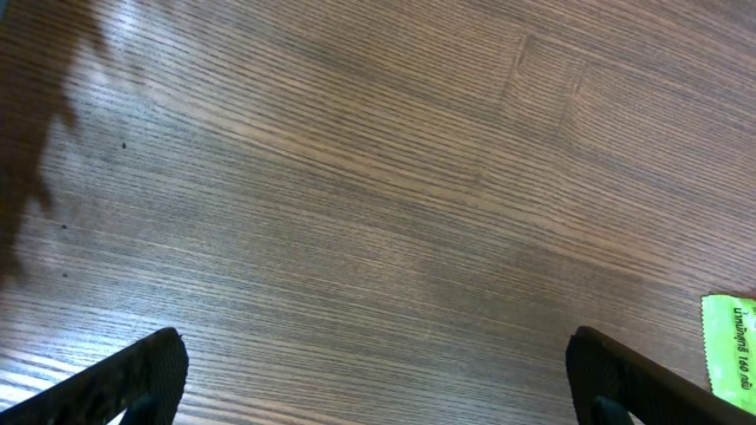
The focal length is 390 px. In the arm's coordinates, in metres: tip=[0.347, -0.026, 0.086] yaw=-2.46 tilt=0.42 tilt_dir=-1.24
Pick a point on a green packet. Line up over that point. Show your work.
Green packet: at (728, 312)
Going straight down, the gripper lands at: (346, 267)
Gap right in the image ≈ 0.224 m
Gap up in the image ≈ -0.031 m
Image right, in the arm's axes = (cos(yaw), sin(yaw)) = (cos(-2.46), sin(-2.46)) = (-0.777, -0.630)
Image up, in the arm's axes = (-sin(yaw), cos(yaw)) = (0.630, -0.777)
Move = gap right * image right + gap up * image up = 0.224 * (-0.777, -0.630) + (-0.031) * (0.630, -0.777) = (-0.194, -0.117) m
New position = tip + move = (0.347, -0.026) + (-0.194, -0.117) = (0.153, -0.143) m
Distance to move = sqrt((-0.194)^2 + (-0.117)^2) = 0.227 m
Lined up before the move (within 0.02 m)? 0.227 >= 0.02, so no
